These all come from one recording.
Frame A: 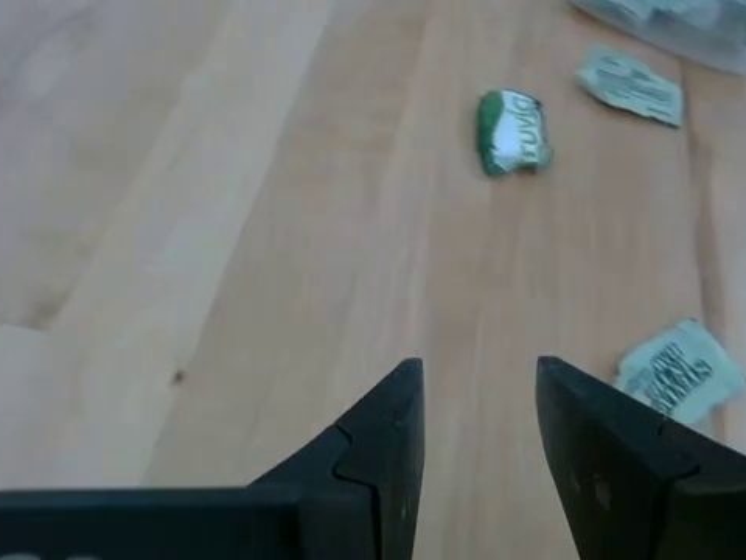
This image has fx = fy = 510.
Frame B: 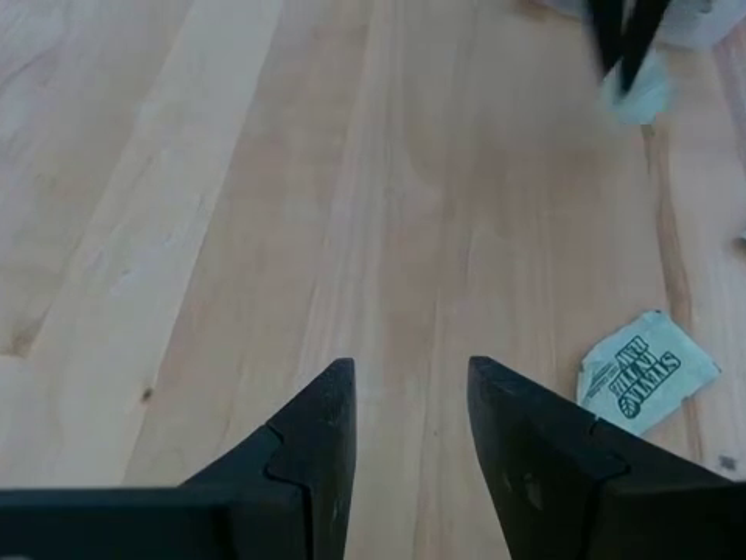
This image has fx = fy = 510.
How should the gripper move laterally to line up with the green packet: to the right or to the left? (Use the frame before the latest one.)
right

